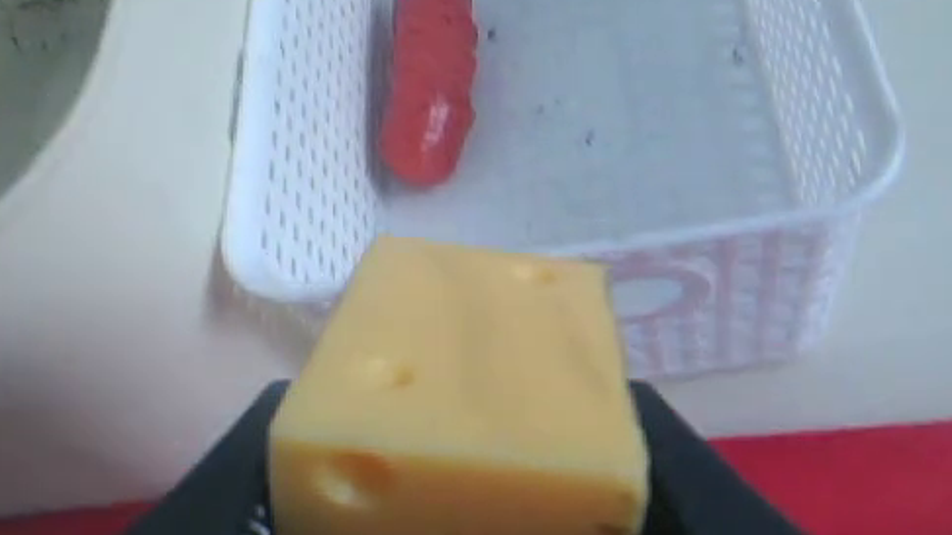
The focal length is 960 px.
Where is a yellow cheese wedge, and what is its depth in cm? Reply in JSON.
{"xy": [459, 457], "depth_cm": 8.2}
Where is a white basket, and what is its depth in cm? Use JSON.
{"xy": [688, 128], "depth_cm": 29.9}
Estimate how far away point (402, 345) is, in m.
0.097
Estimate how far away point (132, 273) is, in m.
0.203
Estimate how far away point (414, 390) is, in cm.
8.9
